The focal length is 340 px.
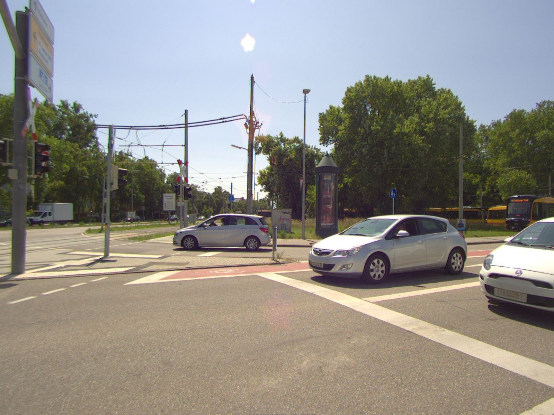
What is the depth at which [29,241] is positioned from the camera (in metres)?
17.0

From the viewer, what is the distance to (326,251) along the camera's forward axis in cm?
739

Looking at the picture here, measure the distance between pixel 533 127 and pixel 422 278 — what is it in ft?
247

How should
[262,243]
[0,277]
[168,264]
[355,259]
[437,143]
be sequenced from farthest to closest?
[437,143] > [262,243] > [168,264] > [0,277] > [355,259]

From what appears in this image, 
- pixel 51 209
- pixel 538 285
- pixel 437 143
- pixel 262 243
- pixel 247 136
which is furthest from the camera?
pixel 51 209

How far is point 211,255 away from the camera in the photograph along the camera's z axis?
12088 millimetres

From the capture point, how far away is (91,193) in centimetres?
7399

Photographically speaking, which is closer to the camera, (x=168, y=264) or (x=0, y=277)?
(x=0, y=277)

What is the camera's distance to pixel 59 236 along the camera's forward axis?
21042 mm

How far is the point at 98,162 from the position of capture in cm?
6944

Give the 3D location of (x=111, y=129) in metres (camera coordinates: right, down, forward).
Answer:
(-5.99, -2.71, 12.41)

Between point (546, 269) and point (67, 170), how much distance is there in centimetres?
7617

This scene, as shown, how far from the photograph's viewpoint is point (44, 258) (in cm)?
1073

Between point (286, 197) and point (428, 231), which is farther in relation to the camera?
point (286, 197)

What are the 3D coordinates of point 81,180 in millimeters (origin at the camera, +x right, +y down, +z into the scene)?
(-38637, -5170, 67620)

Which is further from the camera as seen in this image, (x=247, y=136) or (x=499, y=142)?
(x=499, y=142)

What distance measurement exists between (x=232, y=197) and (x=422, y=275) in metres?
26.9

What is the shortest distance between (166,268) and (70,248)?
6.91 meters

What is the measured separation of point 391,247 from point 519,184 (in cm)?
6816

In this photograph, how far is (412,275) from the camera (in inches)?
313

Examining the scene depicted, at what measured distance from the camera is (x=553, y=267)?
15.5ft

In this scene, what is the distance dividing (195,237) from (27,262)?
603 centimetres

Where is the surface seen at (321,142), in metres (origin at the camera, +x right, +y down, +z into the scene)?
(6.20, -8.59, 46.93)
